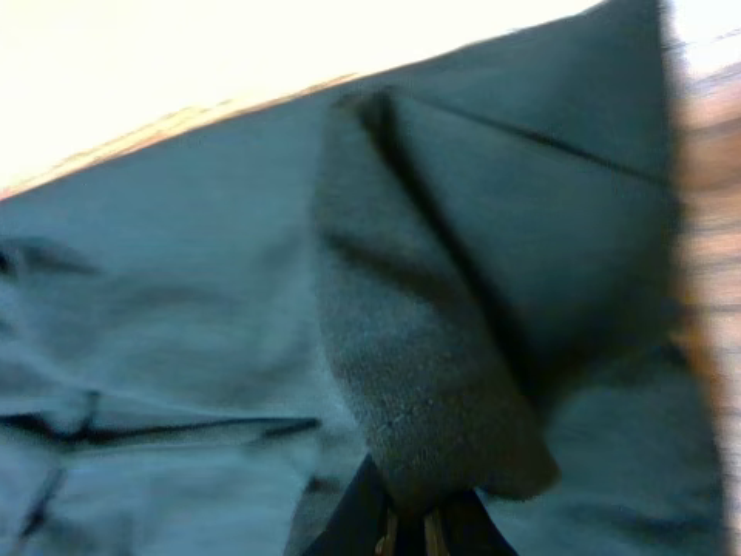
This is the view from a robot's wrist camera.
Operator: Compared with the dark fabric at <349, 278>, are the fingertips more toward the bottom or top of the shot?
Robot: The fingertips are nearer the bottom of the shot than the dark fabric at <349, 278>.
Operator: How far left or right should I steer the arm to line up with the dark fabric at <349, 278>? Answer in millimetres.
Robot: Probably 15 mm to the left.
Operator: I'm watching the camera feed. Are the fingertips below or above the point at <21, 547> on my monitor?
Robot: The fingertips appear above the point at <21, 547> in the image.
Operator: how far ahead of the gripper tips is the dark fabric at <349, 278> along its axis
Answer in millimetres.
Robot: Looks like 43 mm.
